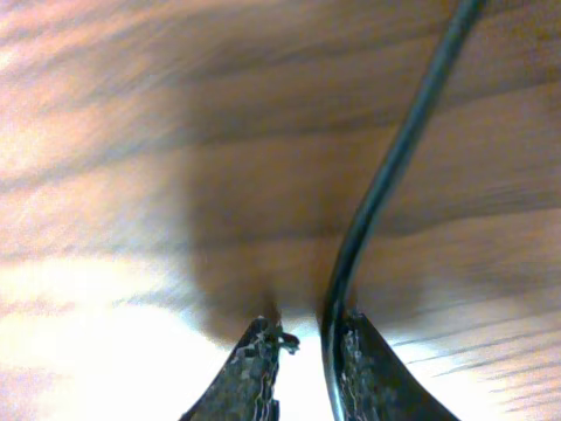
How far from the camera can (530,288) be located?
0.09 m

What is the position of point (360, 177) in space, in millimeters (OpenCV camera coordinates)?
(19, -8, 89)

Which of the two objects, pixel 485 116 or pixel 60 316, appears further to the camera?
pixel 60 316

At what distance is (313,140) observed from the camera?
3.47 inches

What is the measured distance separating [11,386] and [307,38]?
0.409ft

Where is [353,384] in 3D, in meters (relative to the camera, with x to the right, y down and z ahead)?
(0.017, 0.039, 0.085)

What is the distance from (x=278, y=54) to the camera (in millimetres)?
84

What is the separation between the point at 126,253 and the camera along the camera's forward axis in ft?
0.32

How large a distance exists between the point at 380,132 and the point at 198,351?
2.91 inches

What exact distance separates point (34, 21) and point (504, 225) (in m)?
0.12

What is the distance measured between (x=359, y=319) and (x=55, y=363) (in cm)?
8.5

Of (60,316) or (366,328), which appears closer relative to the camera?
(366,328)

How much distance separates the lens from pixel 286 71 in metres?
0.09

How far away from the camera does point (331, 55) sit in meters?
0.08

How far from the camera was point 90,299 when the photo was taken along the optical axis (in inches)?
4.03

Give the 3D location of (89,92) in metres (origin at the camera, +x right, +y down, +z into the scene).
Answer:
(-0.045, -0.028, 0.090)

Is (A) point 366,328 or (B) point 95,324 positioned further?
(B) point 95,324

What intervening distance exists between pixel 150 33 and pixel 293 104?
3.6 cm

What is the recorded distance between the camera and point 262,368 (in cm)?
8.2

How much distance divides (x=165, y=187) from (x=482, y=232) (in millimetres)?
78

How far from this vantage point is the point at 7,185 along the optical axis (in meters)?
0.10
